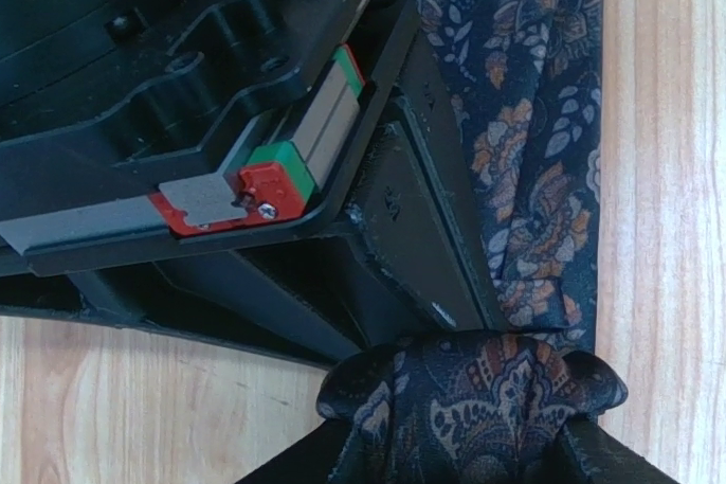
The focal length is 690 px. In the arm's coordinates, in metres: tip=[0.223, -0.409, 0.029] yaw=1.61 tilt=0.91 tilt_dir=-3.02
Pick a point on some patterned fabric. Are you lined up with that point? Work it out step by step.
Patterned fabric: pixel (458, 405)
Spot straight below the gripper: (462, 394)
Error right in the image ≈ 0.002 m
Error up in the image ≈ 0.001 m
Image right, in the arm's axes = (cos(yaw), sin(yaw)) = (cos(1.61), sin(1.61)) = (-0.039, 0.999)
Image up, in the arm's axes = (-sin(yaw), cos(yaw)) = (-0.999, -0.039)
Move = error right × image right + error up × image up = 0.002 × (-0.039, 0.999) + 0.001 × (-0.999, -0.039) = (-0.001, 0.002) m
Goal = tip + move = (0.223, -0.409) + (-0.001, 0.002) = (0.222, -0.407) m
Distance to move = √((-0.001)² + 0.002²) = 0.002 m
Lined up (within 0.02 m)? 0.002 < 0.02, so yes
